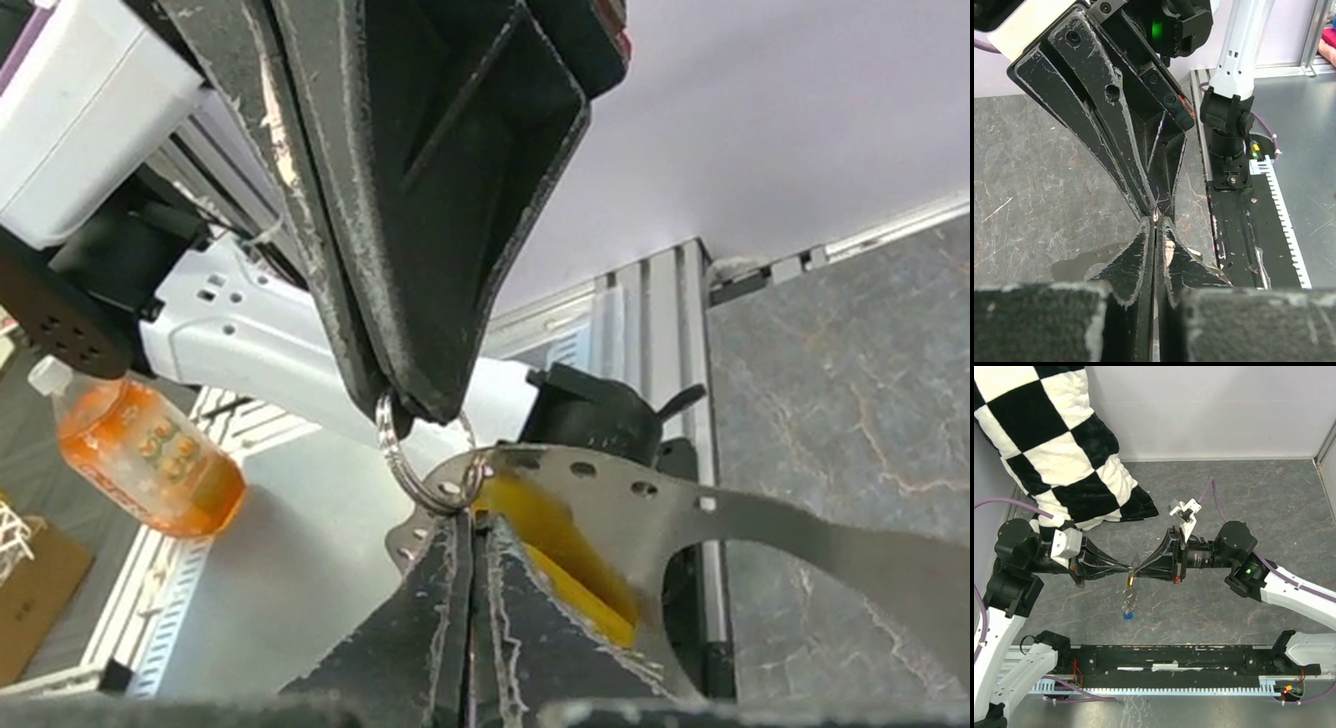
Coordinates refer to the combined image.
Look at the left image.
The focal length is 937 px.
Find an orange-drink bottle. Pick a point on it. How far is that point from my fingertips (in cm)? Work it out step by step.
Where the fingertips would meet: pixel (474, 532), depth: about 15.0 cm
Orange-drink bottle: pixel (145, 456), depth: about 76.8 cm
Ahead = object depth - fingertip depth = 76.8 - 15.0 = 61.8 cm
Right of the fingertips: about -27.6 cm
Down from the fingertips: about 0.8 cm
Total distance = sqrt(ahead^2 + right^2 + down^2) = sqrt(61.8^2 + (-27.6)^2 + 0.8^2) = 67.7 cm
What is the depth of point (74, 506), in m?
2.94
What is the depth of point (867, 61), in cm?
61.8
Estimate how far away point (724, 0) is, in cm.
60.3
